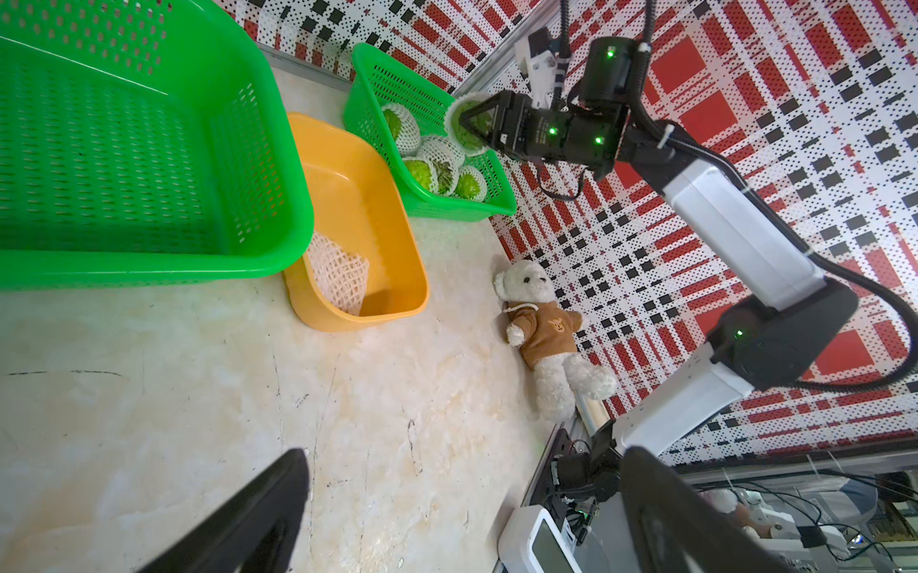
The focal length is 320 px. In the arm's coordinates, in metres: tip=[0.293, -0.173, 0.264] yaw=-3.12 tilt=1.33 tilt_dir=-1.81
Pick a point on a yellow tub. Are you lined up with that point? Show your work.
Yellow tub: at (361, 217)
Spot straight below the gripper: (204, 544)
Offset right in the image ≈ 0.026 m
Offset up in the image ≈ 0.353 m
Image right, in the arm's axes = (cos(yaw), sin(yaw)) = (cos(-3.12), sin(-3.12)) = (-1.000, -0.022)
Image up, in the arm's axes = (-sin(yaw), cos(yaw)) = (0.022, -1.000)
Move = offset right × image right + offset up × image up = 0.026 × (-1.000, -0.022) + 0.353 × (0.022, -1.000) = (-0.018, -0.354) m
Goal = tip + move = (0.293, -0.173) + (-0.018, -0.354) = (0.275, -0.527) m
Length of the move = √((-0.018)² + (-0.354)²) = 0.354 m
Lined up (within 0.02 m)? 0.354 ≥ 0.02, so no
